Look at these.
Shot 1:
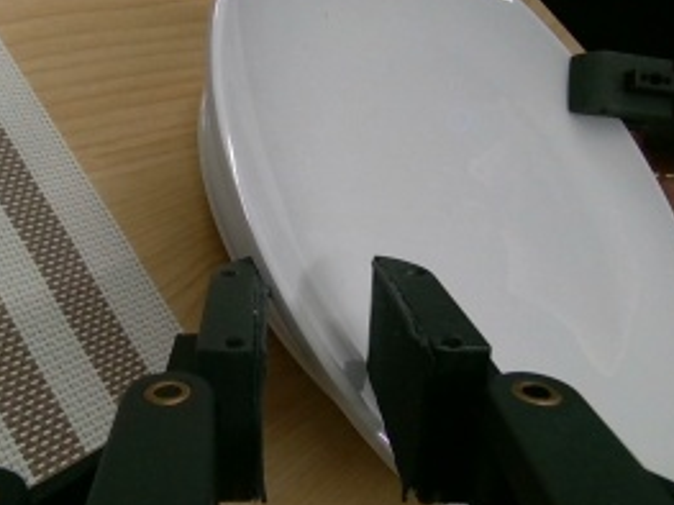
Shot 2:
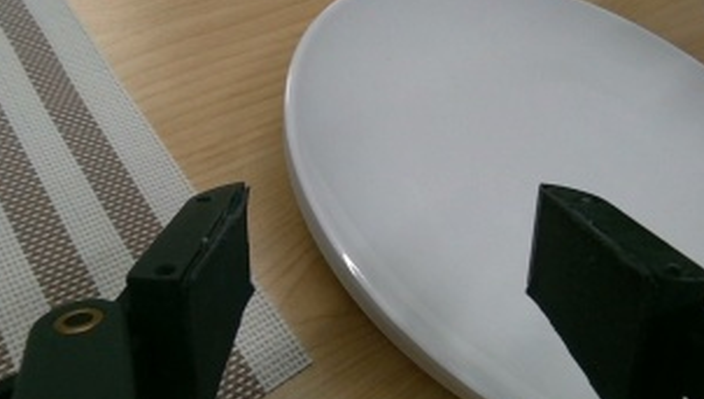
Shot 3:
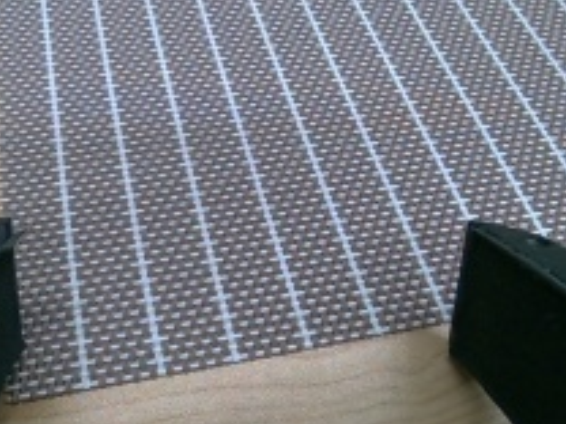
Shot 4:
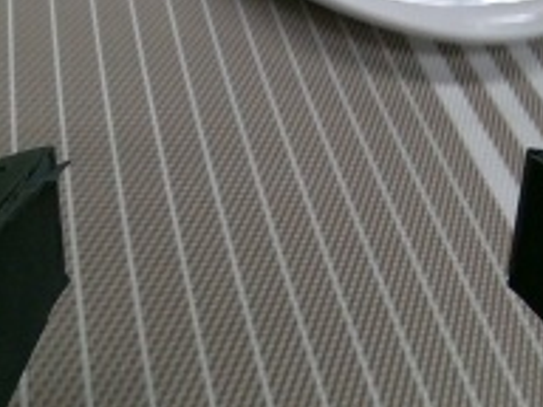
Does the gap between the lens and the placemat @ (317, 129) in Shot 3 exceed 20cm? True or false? False.
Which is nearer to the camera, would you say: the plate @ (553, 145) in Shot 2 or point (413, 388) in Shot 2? Point (413, 388) in Shot 2.
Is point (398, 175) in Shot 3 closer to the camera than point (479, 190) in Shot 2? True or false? True.
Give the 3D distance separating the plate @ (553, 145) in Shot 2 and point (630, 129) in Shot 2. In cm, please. About 4.1cm.
